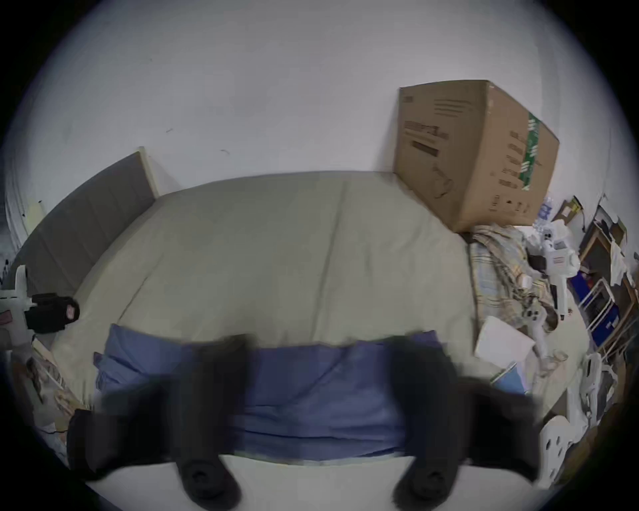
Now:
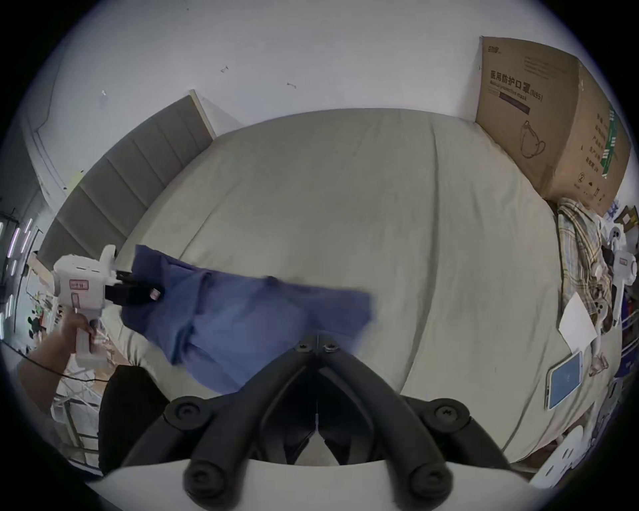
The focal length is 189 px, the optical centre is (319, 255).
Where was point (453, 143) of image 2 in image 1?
[361, 201]
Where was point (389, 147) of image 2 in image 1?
[297, 215]
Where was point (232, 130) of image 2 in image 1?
[173, 191]
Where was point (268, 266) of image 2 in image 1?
[185, 329]
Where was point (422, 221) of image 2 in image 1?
[310, 284]
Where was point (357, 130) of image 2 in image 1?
[275, 198]
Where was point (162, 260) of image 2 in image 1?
moved
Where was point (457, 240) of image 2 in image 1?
[342, 297]
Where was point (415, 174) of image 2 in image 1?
[314, 239]
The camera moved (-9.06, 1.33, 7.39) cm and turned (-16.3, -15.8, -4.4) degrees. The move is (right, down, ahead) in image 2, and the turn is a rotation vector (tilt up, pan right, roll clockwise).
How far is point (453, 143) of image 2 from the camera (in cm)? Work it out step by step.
Match in image 1: (361, 201)
Lens distortion: too large to triangulate
Depth by eye ≈ 42.5 cm
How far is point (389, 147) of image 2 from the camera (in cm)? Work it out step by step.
Match in image 1: (297, 215)
Lens distortion: too large to triangulate
Depth by eye ≈ 43.6 cm
